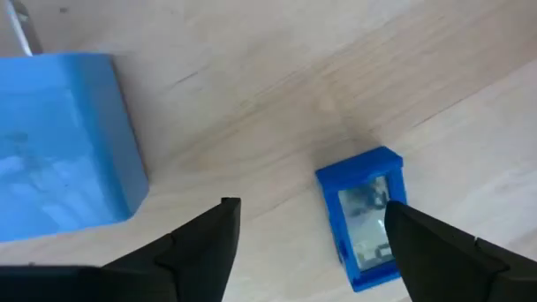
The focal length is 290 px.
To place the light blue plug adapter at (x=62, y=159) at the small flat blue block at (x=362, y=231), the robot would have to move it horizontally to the right in the image.
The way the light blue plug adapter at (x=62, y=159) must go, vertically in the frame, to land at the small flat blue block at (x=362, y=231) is down.
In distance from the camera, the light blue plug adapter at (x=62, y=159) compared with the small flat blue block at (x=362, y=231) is closer.
